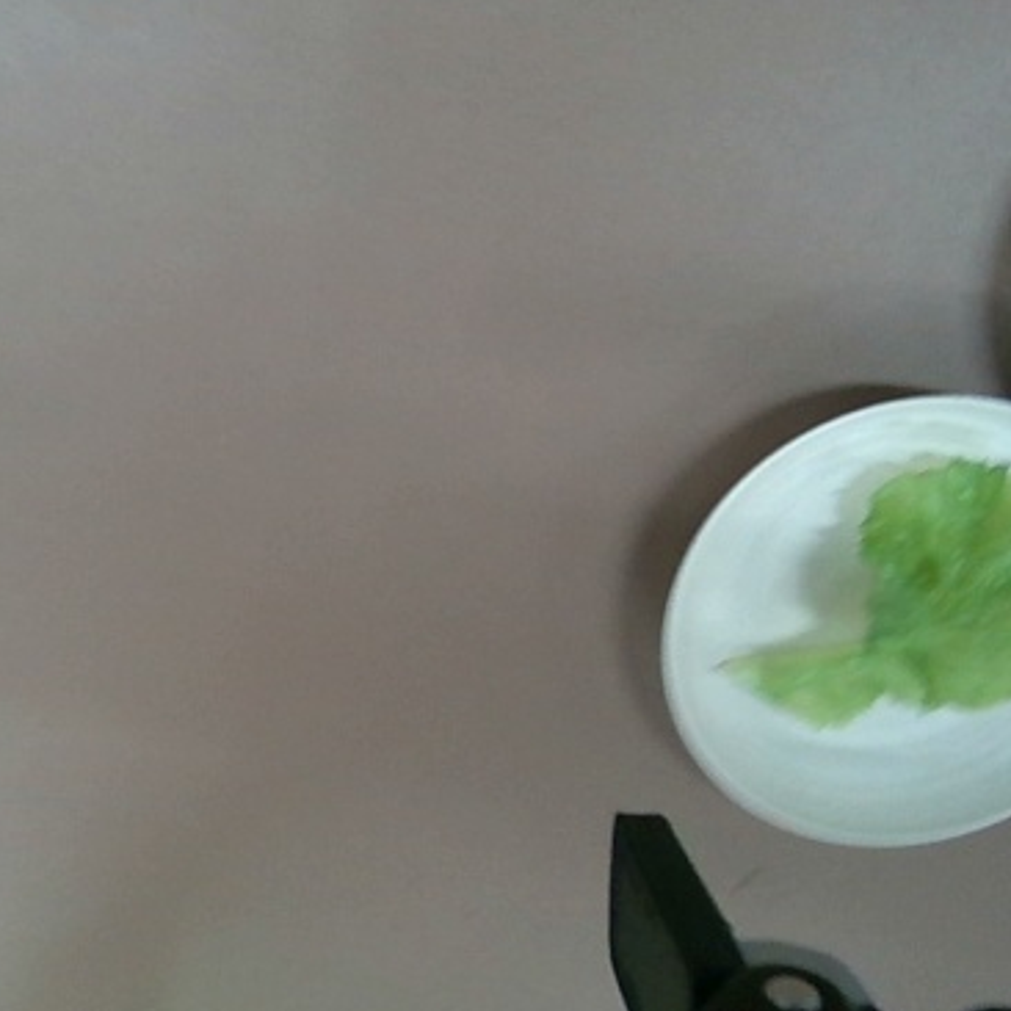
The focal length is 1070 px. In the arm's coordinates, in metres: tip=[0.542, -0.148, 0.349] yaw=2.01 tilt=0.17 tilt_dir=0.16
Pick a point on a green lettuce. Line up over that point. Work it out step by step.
Green lettuce: at (965, 545)
Spot straight below the gripper: (373, 417)
Gap right in the picture ≈ 0.268 m
Gap up in the picture ≈ -0.058 m
Picture right, in the arm's axes = (cos(yaw), sin(yaw)) = (cos(2.01), sin(2.01)) = (-0.425, 0.905)
Picture up, in the arm's axes = (-sin(yaw), cos(yaw)) = (-0.905, -0.425)
Move = gap right × picture right + gap up × picture up = 0.268 × (-0.425, 0.905) + (-0.058) × (-0.905, -0.425) = (-0.061, 0.267) m
New position = tip + move = (0.542, -0.148) + (-0.061, 0.267) = (0.481, 0.119) m
Distance to move = √((-0.061)² + 0.267²) = 0.274 m
Lined up before moving (within 0.02 m)? 0.274 ≥ 0.02, so no
